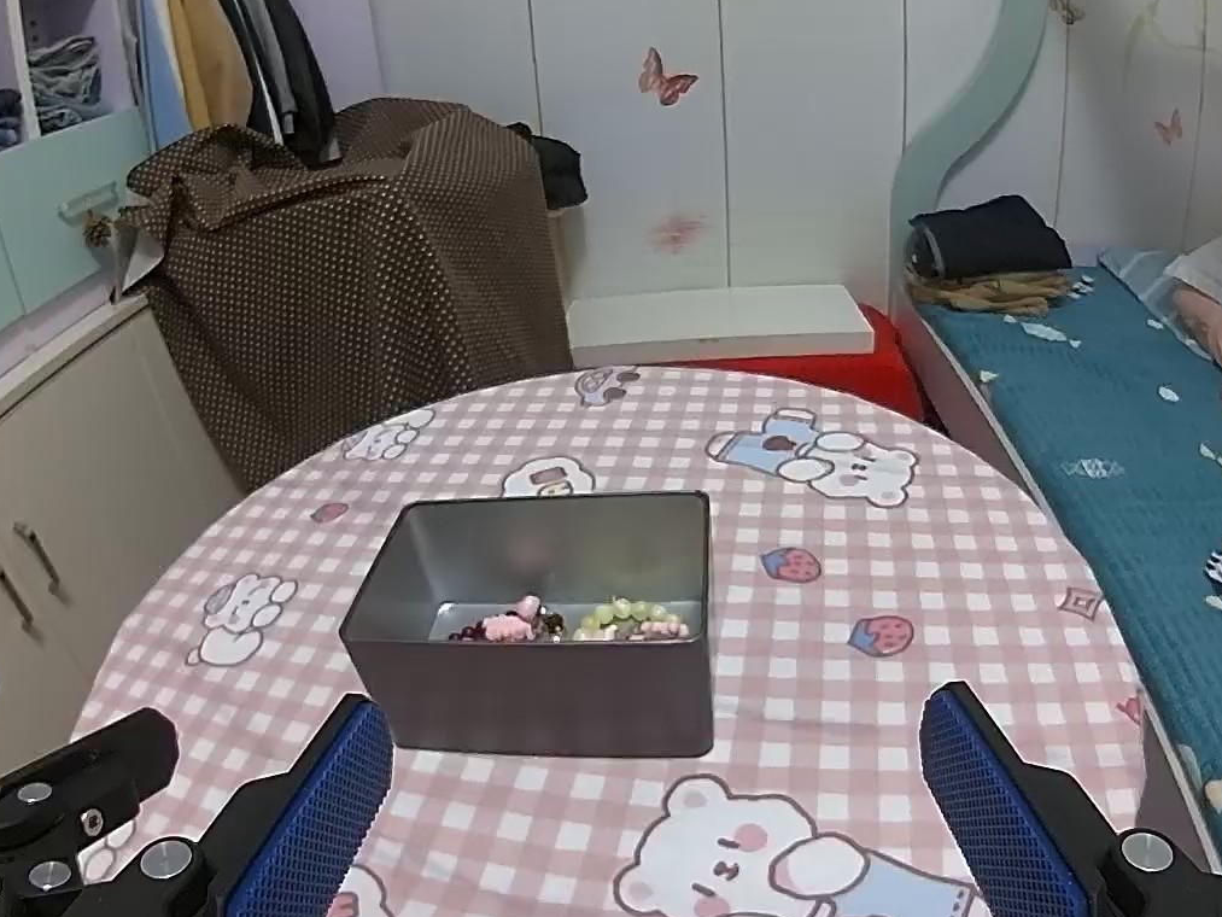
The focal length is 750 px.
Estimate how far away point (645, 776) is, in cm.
28.9
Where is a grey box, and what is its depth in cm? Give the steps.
Position in the image: (450, 564)
Opposite edges: (523, 498), (526, 755)
Size in the image = √((526 − 523)² + (755 − 498)²) = 257 px
Real size ≈ 11.4 cm
Distance = focal length × real size / size in the image = 750 × 11.4 / 257 = 33.3 cm
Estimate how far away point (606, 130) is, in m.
1.484
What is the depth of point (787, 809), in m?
0.269
